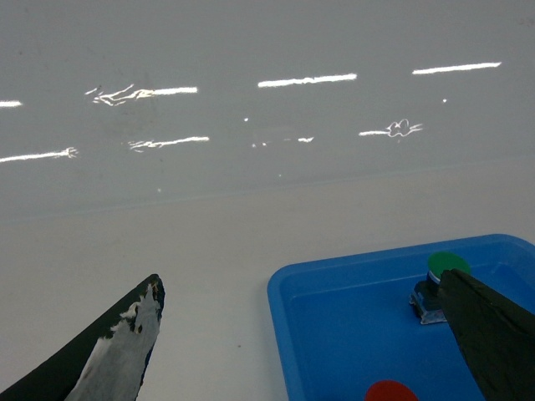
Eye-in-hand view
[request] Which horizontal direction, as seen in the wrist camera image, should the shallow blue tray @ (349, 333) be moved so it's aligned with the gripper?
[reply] left
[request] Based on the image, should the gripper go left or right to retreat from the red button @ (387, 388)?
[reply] left
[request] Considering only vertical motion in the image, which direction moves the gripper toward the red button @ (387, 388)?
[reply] down
